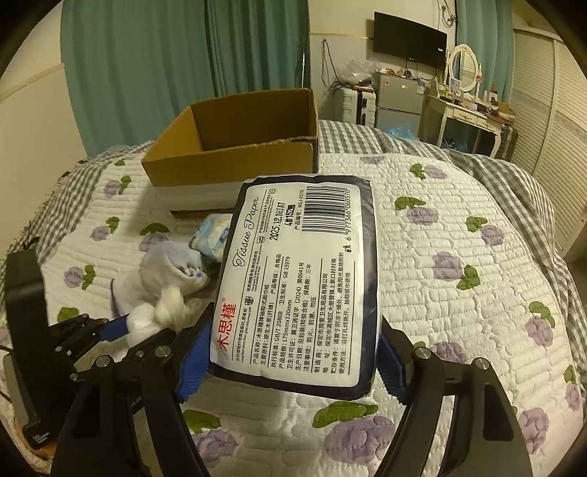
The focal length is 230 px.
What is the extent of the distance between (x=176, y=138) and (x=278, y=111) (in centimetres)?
16.0

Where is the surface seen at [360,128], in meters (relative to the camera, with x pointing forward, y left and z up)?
(0.423, -0.143, 0.249)

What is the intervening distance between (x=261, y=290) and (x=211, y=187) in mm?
182

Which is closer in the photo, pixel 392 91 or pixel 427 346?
pixel 427 346

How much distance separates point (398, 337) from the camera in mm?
76

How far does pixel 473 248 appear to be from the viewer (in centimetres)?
20.1

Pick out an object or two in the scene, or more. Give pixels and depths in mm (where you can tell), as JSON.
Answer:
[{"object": "grey checked blanket", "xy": [404, 143], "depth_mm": 405}, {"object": "dark tissue paper pack", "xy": [301, 279], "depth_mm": 85}, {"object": "mirror", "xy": [466, 68]}]

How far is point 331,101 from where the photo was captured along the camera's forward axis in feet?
5.270

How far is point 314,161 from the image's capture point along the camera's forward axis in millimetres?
211

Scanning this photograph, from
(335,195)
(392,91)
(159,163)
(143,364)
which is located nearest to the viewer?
(143,364)

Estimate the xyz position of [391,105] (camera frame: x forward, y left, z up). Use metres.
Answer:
(1.290, -0.711, 1.008)

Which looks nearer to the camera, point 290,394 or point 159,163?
point 290,394

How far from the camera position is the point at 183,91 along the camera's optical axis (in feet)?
3.675

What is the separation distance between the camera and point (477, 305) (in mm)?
159

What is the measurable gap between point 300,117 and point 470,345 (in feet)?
1.201

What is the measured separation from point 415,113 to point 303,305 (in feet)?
5.984

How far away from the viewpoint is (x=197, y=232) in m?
0.220

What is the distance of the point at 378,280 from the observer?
0.082 m
